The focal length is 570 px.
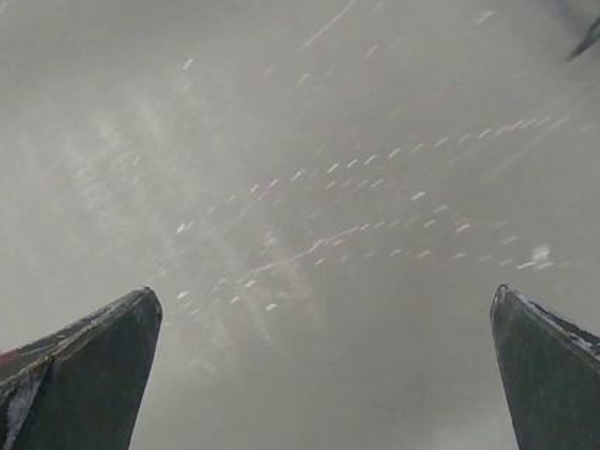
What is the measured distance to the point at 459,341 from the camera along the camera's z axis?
0.325 metres

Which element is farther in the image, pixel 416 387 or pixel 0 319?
pixel 0 319

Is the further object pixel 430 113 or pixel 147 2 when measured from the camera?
pixel 147 2

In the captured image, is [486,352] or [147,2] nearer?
[486,352]

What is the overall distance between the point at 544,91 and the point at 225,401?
275mm

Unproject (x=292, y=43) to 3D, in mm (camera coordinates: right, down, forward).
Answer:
(-5, -120, 376)

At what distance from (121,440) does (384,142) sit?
0.266m

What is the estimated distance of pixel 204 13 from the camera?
0.388m

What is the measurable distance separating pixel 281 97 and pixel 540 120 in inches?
6.51

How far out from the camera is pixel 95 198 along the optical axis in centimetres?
37.0

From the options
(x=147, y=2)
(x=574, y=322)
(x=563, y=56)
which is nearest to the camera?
(x=574, y=322)

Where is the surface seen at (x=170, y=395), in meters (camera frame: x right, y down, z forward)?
(-0.076, 0.101, 0.338)

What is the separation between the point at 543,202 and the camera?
13.23 inches

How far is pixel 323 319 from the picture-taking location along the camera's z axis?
13.28 inches

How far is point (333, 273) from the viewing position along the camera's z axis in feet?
1.123

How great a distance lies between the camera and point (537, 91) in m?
0.351

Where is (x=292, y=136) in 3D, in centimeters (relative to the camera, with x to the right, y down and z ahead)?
(-0.4, -5.7, 36.3)

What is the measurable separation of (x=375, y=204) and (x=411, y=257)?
0.130 ft

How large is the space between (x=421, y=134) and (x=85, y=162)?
0.712 ft

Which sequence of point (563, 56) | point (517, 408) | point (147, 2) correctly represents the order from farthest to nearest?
1. point (147, 2)
2. point (563, 56)
3. point (517, 408)

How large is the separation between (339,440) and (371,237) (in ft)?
0.394

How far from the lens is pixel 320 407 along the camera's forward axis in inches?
12.88

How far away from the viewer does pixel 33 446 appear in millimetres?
91
